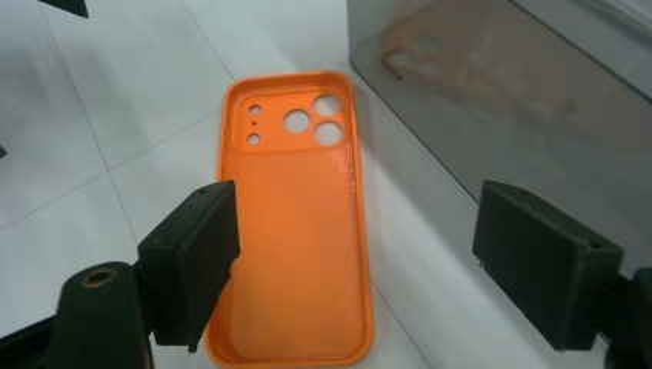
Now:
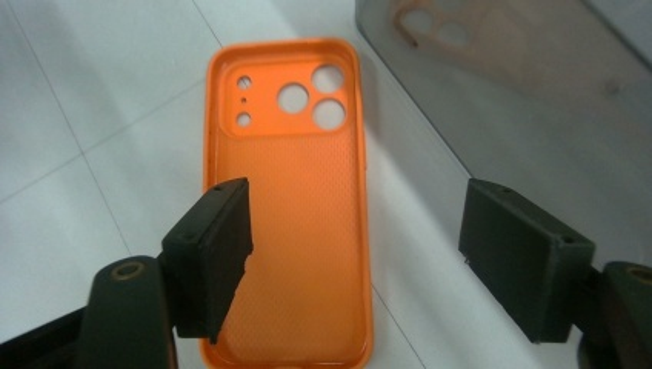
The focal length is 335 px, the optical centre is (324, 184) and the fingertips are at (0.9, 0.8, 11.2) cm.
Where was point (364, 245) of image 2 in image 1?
[362, 243]
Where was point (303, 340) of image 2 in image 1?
[305, 336]
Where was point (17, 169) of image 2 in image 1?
[49, 185]
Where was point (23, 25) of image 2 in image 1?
[71, 71]
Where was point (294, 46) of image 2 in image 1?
[298, 79]
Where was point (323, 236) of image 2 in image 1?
[324, 237]
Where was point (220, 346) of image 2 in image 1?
[223, 344]
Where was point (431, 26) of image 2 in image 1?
[413, 63]
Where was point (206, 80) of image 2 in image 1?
[222, 108]
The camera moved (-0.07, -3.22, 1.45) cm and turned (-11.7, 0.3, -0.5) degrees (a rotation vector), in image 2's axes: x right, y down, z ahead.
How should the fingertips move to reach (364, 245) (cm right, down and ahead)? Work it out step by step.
In image 1: (362, 243)
Lens distortion: small
Without the rotation = (362, 243) rotated by (11.7, -0.3, 0.5) degrees = (359, 174)
Disparity in y = 174 - 245 = -71 px
Pixels from centre = 174 - 184 = -10 px
Depth = (focal length * move down - pixels from centre * move ahead) / disparity = (335 * (-3.22) - (-10) * 1.45) / (-71) = (-1078.7 - (-14.5)) / (-71) = -1064.2 / (-71) = 15.0 cm
Right of the camera = (x - centre x) * depth / focal length = (364 - 324) * 15.0 / 335 = 1.8 cm
Down from the camera = (y - centre y) * depth / focal length = (245 - 184) * 15.0 / 335 = 2.7 cm
From the fingertips = (right, down, depth) - fingertips = (1.8, 2.7, 15.0) - (0.9, 0.8, 11.2) = (0.9, 1.9, 3.8) cm
Would closing now pinch that exact spot? no
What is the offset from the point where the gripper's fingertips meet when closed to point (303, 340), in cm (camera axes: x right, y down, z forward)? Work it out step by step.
In image 1: (305, 336)
Lens distortion: small
Without the rotation = (305, 336) rotated by (11.7, -0.3, 0.5) degrees = (304, 259)
Disparity in y = 259 - 340 = -81 px
Pixels from centre = 259 - 184 = 75 px
Depth = (focal length * move down - pixels from centre * move ahead) / disparity = (335 * (-3.22) - 75 * 1.45) / (-81) = (-1078.7 - 108.75) / (-81) = -1187.45 / (-81) = 14.7 cm
Right of the camera = (x - centre x) * depth / focal length = (303 - 324) * 14.7 / 335 = -0.9 cm
Down from the camera = (y - centre y) * depth / focal length = (340 - 184) * 14.7 / 335 = 6.8 cm
From the fingertips = (right, down, depth) - fingertips = (-0.9, 6.8, 14.7) - (0.9, 0.8, 11.2) = (-1.8, 6.0, 3.5) cm
Would closing now pinch that exact spot? no
